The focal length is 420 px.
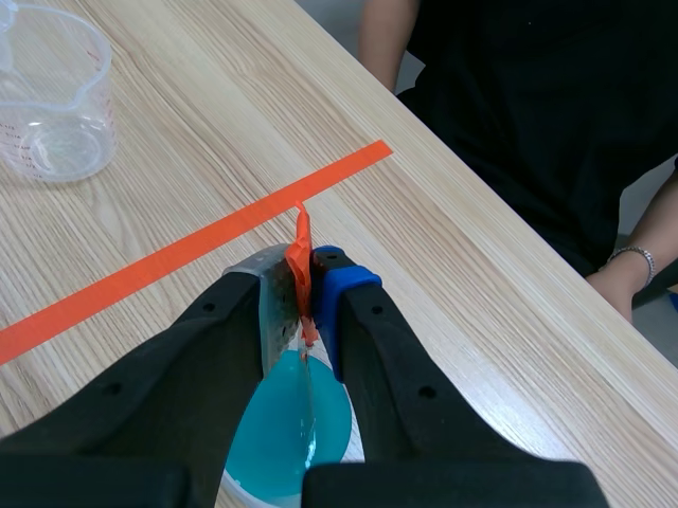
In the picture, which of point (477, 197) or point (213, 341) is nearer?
point (213, 341)

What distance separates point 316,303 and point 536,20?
537 millimetres

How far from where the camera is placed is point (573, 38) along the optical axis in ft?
1.596

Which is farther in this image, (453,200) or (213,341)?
(453,200)

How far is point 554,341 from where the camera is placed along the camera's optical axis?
0.354 m

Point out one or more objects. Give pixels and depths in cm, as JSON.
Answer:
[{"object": "orange-red tag", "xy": [302, 260], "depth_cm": 11.9}]

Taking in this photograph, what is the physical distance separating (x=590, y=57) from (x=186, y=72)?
45.7cm

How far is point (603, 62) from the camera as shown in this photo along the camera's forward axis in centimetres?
48.5

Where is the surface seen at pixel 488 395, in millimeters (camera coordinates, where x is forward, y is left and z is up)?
(314, -109, -109)

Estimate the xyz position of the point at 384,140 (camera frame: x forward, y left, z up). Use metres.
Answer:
(0.419, -0.039, 0.113)

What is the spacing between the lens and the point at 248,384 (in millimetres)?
102

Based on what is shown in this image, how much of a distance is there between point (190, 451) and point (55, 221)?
11.07 inches

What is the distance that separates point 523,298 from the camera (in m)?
0.368

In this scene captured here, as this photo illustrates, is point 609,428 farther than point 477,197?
No

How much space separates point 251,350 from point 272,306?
1.4 centimetres

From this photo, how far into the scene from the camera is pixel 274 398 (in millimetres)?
243

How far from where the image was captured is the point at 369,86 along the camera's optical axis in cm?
45.3

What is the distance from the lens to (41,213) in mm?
288
